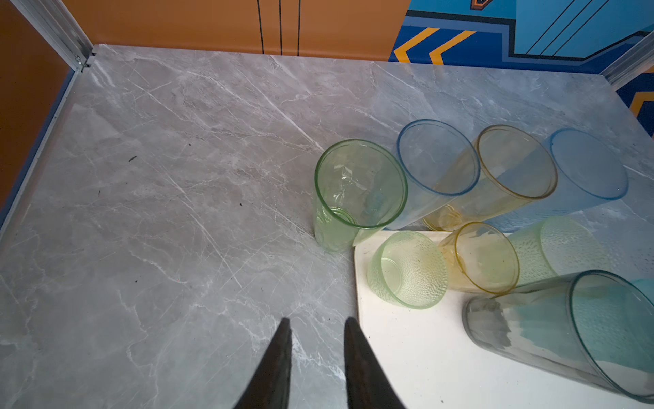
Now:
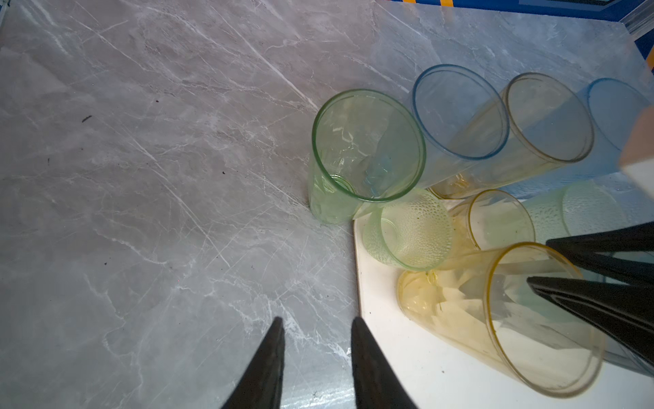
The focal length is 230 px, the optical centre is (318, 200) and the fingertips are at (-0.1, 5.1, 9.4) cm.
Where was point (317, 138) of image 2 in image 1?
[319, 177]
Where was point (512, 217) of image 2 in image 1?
[498, 248]
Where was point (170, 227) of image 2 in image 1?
[193, 251]
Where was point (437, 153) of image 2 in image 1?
[419, 190]
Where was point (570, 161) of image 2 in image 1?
[536, 198]
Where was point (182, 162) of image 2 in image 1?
[207, 195]
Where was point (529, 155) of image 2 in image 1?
[501, 192]
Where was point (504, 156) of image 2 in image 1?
[481, 193]
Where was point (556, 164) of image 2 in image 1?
[524, 200]
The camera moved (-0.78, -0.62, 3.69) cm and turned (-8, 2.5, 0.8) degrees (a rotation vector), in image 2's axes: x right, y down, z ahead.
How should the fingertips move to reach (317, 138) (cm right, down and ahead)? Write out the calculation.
Match in image 1: (319, 177)
Lens distortion: small
Without the rotation = (319, 177) rotated by (8, -2.5, -0.8) degrees = (308, 144)
Shift in x = 308 - 317 = -9 px, too small to triangulate
Depth ≈ 15.9 cm
Right of the camera ≈ -0.1 cm
Down from the camera ≈ -4.0 cm
From the fingertips = (right, down, depth) - fingertips = (-0.1, -4.0, 15.9) - (-0.1, 5.1, 9.4) = (0.0, -9.1, 6.5) cm
Would closing now pinch that exact spot? no
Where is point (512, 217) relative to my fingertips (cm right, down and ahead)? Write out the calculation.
Match in image 1: (498, 248)
Lens distortion: small
Without the rotation = (498, 248) rotated by (8, -2.5, -0.8) degrees = (480, 212)
Shift in x = 480 - 512 = -32 px
Pixels from centre = 480 - 318 = 162 px
Depth = (focal length · move right - pixels from centre · move ahead) / shift = (230 · (-0.78) - 162 · 3.69) / (-32) = (-179.4 - 597.78) / (-32) = -777.18 / (-32) = 24.3 cm
Right of the camera = (x - centre x) · depth / focal length = (512 - 318) · 24.3 / 230 = 20.5 cm
Down from the camera = (y - centre y) · depth / focal length = (217 - 200) · 24.3 / 230 = 1.8 cm
From the fingertips = (right, down, depth) - fingertips = (20.5, 1.8, 24.3) - (-0.1, 5.1, 9.4) = (20.6, -3.3, 14.9) cm
Would closing now pinch that exact spot? no
